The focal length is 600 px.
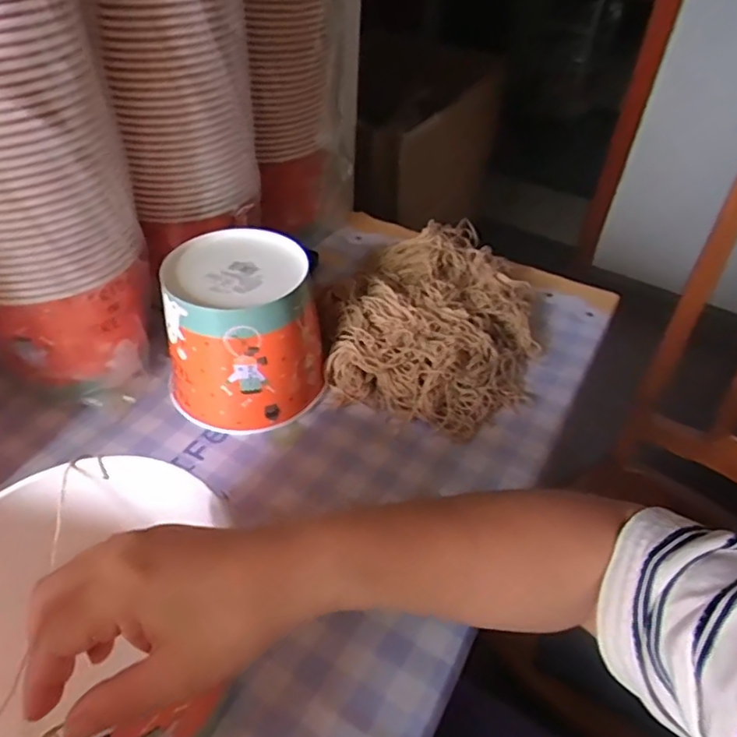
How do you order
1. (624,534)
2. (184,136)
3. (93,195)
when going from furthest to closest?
1. (184,136)
2. (93,195)
3. (624,534)

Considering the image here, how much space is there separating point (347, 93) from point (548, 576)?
103.3 centimetres

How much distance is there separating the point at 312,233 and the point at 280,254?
28.5 cm

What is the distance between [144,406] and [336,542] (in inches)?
15.29

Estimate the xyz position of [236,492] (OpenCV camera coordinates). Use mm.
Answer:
(-115, 108, 522)

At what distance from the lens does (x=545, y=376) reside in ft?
2.183

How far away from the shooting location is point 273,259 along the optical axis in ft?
1.864

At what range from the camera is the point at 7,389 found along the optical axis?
24.08 inches

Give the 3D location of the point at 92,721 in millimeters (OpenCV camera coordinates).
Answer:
(-115, 147, 249)

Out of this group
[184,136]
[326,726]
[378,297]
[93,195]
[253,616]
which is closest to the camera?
[253,616]

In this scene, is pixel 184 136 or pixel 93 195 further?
pixel 184 136

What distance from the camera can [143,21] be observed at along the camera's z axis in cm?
48.8

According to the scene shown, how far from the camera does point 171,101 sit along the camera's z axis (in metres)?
0.534

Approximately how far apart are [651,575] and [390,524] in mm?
135

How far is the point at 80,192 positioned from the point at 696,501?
100.9 centimetres

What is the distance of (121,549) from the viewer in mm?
255

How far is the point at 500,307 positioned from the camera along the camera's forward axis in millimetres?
687

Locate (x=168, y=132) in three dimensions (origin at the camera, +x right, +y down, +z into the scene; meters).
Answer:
(-0.184, -0.217, 0.551)

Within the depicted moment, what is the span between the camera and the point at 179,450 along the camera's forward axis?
560mm

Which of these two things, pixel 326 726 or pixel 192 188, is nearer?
pixel 326 726

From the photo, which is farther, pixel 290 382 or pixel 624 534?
pixel 290 382

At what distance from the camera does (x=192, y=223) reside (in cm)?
62.0

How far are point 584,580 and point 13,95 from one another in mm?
471
